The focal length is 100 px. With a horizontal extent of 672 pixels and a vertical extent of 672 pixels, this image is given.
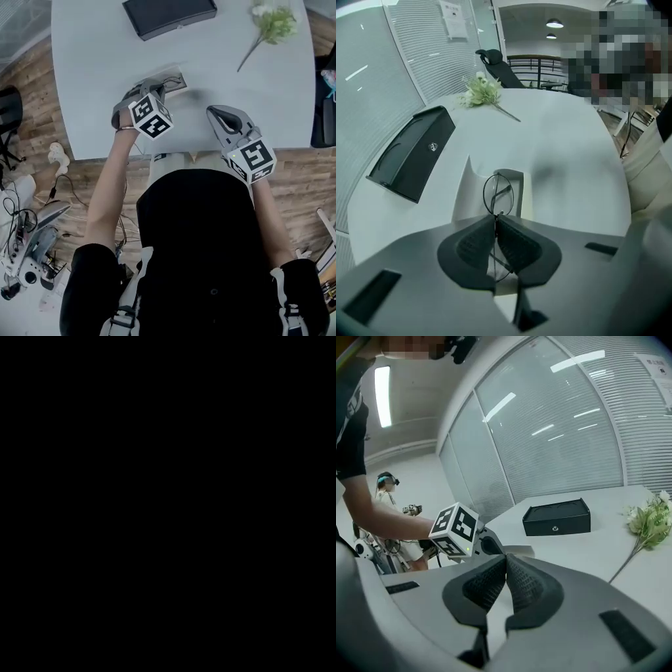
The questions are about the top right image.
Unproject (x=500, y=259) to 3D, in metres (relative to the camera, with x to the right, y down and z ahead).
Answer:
(-0.003, 0.141, 0.119)

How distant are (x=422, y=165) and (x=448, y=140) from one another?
11.4 centimetres

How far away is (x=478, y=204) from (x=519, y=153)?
13.1cm

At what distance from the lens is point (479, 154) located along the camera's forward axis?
21.6 centimetres

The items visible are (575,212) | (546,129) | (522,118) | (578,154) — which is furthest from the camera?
(522,118)

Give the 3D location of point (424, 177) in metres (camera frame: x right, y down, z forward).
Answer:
(-0.173, 0.021, 0.178)

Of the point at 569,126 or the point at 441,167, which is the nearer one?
the point at 441,167

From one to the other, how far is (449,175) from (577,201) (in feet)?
0.80

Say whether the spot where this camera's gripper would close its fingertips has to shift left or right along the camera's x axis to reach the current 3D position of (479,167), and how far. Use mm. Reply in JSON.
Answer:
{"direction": "left", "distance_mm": 48}

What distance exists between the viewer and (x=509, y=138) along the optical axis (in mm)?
237

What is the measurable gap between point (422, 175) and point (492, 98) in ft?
1.18

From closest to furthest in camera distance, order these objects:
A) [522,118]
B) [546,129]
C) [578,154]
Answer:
[578,154] < [546,129] < [522,118]

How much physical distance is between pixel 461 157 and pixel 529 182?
0.16 m

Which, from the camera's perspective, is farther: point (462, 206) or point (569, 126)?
point (569, 126)

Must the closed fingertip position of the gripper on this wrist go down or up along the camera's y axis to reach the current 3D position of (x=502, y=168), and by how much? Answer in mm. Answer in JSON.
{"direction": "up", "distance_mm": 52}

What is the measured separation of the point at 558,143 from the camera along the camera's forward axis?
0.706 ft

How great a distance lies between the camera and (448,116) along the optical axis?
247 millimetres

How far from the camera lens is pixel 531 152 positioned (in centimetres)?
20.7

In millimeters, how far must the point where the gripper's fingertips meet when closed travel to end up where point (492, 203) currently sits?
48

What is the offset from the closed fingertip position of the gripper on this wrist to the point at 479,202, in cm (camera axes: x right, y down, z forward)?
(-4.0, 0.4, 4.7)

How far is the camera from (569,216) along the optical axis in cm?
13.0

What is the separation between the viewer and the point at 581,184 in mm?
157

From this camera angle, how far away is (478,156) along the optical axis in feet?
0.70

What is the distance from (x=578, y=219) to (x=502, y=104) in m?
0.42

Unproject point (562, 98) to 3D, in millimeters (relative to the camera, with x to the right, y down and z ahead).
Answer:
(268, -312, 367)

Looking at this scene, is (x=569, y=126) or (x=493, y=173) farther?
(x=569, y=126)

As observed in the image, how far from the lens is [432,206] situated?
15.5 centimetres
